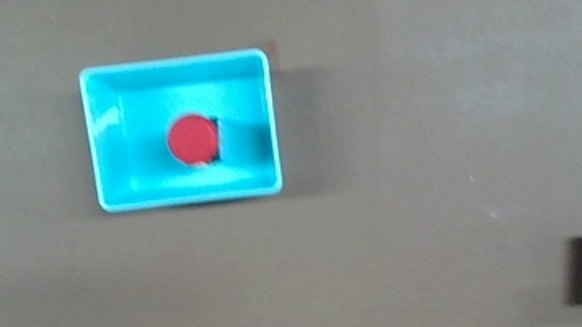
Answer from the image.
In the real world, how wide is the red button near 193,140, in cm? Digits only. 3.8
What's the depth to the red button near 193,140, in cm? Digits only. 47.9
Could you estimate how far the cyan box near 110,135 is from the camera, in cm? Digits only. 51.8
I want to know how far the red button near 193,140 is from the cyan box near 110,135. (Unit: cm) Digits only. 8.5
